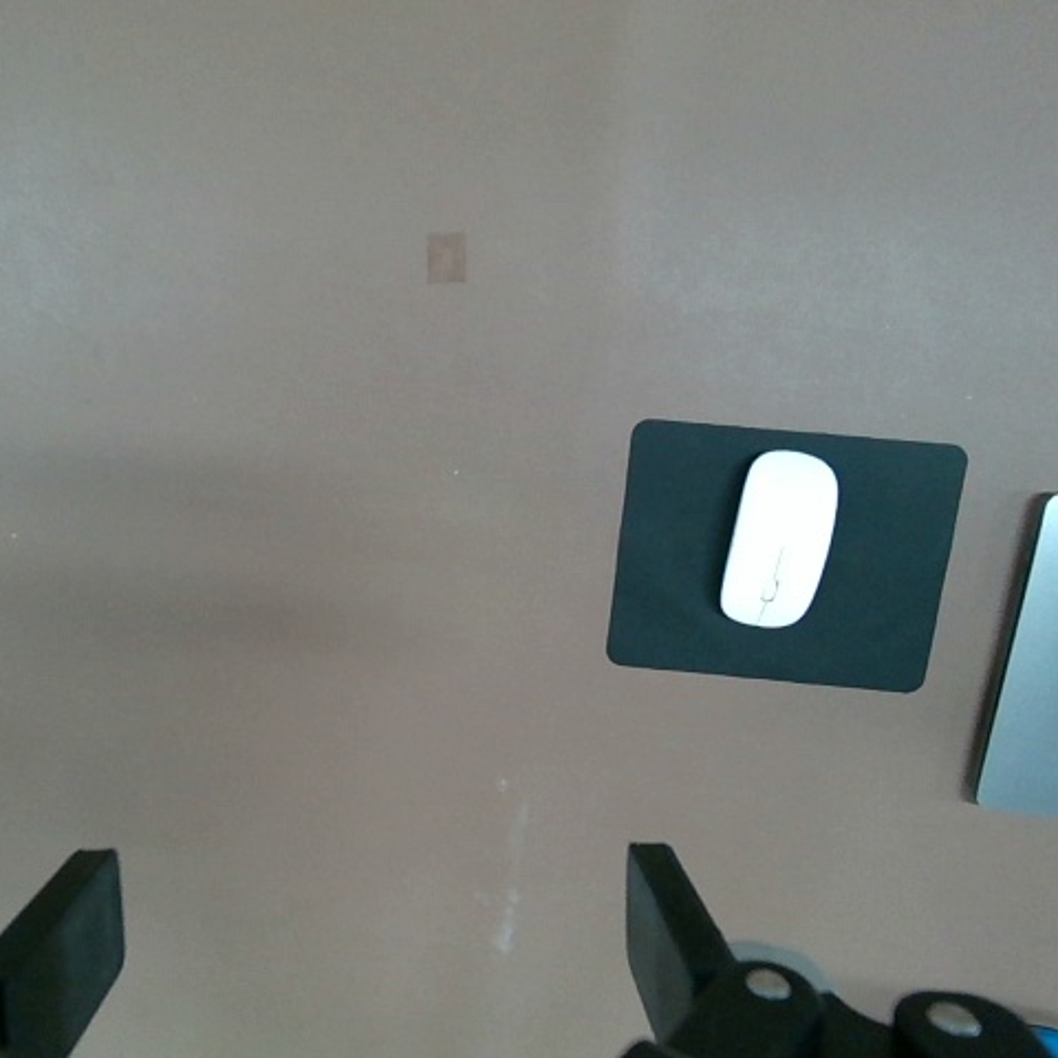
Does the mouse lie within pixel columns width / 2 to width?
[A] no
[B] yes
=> [B]
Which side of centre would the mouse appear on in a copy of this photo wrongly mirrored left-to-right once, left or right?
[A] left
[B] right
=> [A]
